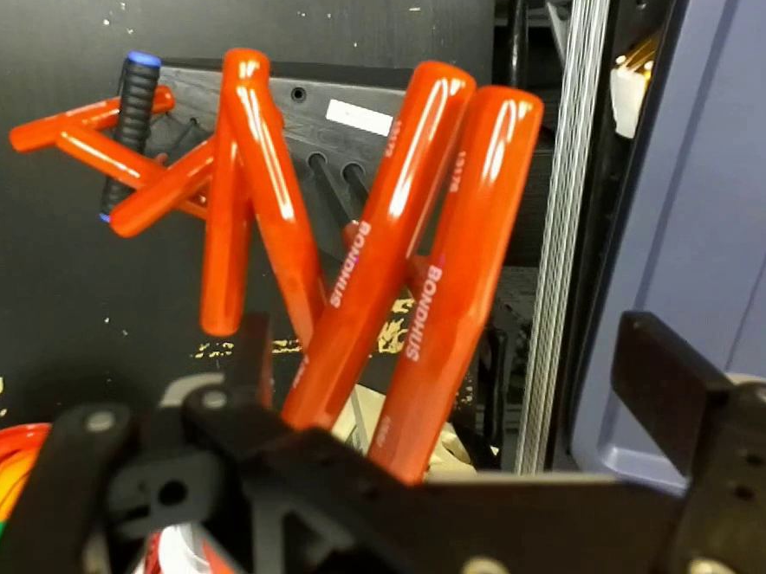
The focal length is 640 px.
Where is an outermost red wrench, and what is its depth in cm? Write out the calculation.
Location: (464, 279)
Opposite edges: (424, 275), (494, 295)
Span in pixels = √((494 − 424)² + (295 − 275)²) = 73 px
Real span ≈ 1.9 cm
Distance from the camera = focal length × real span ÷ span in pixels = 640 × 1.9 ÷ 73 = 16.7 cm
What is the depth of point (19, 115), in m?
0.440
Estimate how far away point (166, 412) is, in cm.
11.9
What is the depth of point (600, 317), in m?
0.390
